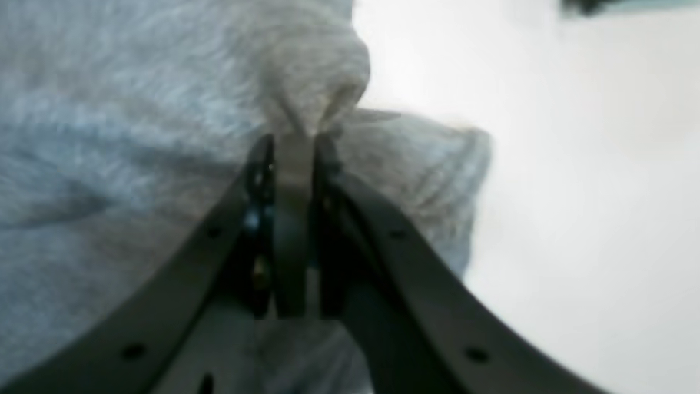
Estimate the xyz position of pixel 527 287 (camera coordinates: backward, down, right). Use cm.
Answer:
(-22.2, 4.6, 8.8)

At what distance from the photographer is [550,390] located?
54mm

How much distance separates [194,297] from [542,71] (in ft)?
0.644

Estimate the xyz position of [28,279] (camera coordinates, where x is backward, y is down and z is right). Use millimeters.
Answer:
(-168, 36, -140)

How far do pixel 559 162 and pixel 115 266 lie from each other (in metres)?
0.207

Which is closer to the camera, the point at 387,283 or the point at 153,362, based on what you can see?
the point at 153,362

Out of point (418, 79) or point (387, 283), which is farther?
point (418, 79)

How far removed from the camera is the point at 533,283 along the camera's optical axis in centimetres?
22.2

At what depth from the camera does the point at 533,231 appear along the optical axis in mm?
217

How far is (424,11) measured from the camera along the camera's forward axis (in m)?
0.195

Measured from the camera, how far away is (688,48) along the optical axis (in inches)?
8.58

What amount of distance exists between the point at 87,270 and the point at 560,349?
0.233m

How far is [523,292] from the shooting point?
0.222 metres

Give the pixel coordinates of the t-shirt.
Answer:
[41,117]

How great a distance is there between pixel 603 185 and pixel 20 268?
0.273 m

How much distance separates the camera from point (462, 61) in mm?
201

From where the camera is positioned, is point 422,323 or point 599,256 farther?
point 599,256

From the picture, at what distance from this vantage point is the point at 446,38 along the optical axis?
19.8cm
